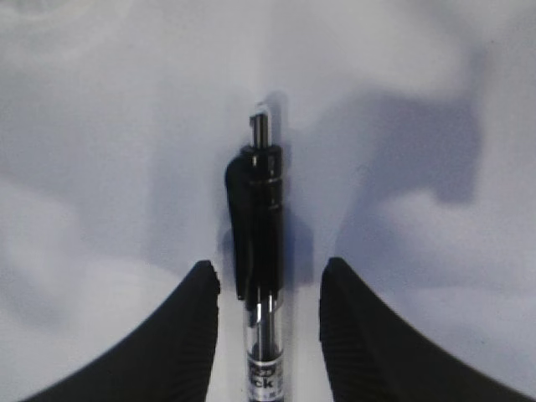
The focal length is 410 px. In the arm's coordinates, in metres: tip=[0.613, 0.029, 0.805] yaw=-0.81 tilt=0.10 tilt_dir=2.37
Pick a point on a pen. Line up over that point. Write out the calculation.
Pen: at (262, 218)
Spot straight below the gripper: (265, 271)
Offset right in the picture ≈ -0.001 m
Offset up in the picture ≈ 0.019 m
Picture right, in the arm's axes = (cos(yaw), sin(yaw)) = (cos(-0.81), sin(-0.81)) = (0.689, -0.724)
Picture up, in the arm's axes = (-sin(yaw), cos(yaw)) = (0.724, 0.689)
Move = offset right · picture right + offset up · picture up = -0.001 · (0.689, -0.724) + 0.019 · (0.724, 0.689) = (0.013, 0.014) m
New position = tip + move = (0.613, 0.029) + (0.013, 0.014) = (0.626, 0.043) m
Distance to move = √(0.013² + 0.014²) = 0.019 m
Lined up before moving (within 0.02 m)? 0.019 < 0.02, so yes
